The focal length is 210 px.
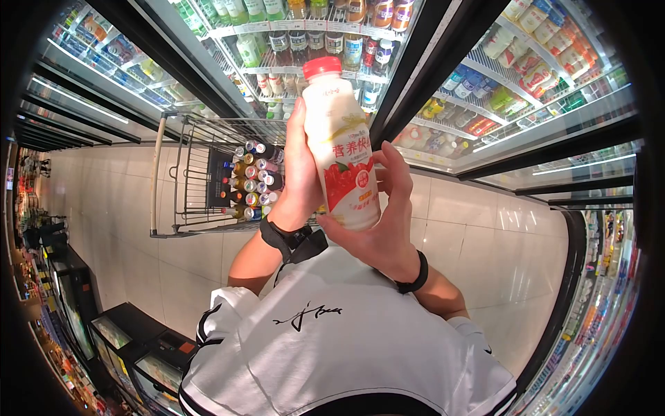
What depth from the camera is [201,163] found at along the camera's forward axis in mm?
778

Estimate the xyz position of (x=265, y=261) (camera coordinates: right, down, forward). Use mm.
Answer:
(-100, 100, 330)

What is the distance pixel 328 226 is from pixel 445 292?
25.3 cm

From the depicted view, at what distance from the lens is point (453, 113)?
2.778ft

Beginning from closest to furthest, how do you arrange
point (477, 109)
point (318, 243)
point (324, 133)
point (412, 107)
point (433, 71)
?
point (324, 133), point (318, 243), point (433, 71), point (412, 107), point (477, 109)

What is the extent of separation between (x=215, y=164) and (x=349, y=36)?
29.41 inches

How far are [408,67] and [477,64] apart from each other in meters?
0.35

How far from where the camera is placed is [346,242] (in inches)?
9.02

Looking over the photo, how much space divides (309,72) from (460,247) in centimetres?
173.8

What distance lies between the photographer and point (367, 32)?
45.9 centimetres

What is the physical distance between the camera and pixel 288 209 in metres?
0.26

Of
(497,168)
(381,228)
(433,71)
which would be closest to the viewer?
(381,228)

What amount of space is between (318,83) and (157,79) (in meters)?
1.11

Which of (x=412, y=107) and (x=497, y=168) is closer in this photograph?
(x=412, y=107)

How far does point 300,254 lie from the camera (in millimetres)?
308

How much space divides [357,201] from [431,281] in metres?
0.21

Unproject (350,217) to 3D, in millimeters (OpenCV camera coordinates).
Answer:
(27, 19, 236)

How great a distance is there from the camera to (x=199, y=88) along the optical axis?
539 mm

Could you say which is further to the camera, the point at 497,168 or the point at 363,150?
the point at 497,168

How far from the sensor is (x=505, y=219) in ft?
9.28

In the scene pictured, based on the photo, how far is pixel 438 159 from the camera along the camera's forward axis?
3.701 feet

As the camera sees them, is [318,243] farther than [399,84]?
No

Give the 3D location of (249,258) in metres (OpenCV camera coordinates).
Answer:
(-0.127, 0.096, 0.330)
